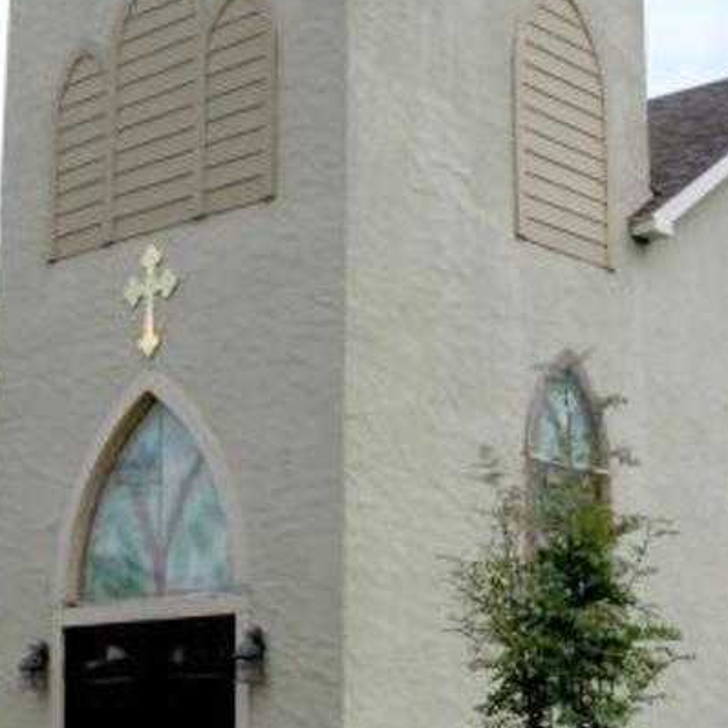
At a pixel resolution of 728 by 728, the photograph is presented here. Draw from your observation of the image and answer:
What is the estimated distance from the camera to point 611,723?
9376mm

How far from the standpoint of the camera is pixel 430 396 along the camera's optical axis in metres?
13.5

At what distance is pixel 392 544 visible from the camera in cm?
1304

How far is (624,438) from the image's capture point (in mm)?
15335

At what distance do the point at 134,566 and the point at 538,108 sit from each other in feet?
14.9

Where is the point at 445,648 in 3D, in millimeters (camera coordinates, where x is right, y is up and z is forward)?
(546, -1908, 13309)

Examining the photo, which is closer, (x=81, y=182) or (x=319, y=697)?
(x=319, y=697)

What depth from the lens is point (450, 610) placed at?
13.4 meters

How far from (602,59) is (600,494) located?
11.6 ft

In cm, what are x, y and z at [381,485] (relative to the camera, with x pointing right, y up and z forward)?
(11, -80, 1304)

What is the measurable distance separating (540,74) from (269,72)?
7.61 feet

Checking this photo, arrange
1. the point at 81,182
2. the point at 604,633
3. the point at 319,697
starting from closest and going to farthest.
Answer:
1. the point at 604,633
2. the point at 319,697
3. the point at 81,182

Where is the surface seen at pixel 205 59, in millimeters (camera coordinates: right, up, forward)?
(-1135, 2184, 14365)

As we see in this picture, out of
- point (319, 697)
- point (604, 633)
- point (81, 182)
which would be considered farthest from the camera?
point (81, 182)

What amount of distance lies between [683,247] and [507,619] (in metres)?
7.52

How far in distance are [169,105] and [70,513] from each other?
3.10 meters

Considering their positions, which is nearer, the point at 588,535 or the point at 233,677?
the point at 588,535

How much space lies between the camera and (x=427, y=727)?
13.1 m

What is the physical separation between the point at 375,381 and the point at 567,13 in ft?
12.9

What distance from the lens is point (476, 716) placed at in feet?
44.1

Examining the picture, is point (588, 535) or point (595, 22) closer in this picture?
point (588, 535)

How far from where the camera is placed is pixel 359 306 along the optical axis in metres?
13.1

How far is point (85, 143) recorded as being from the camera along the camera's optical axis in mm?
15309
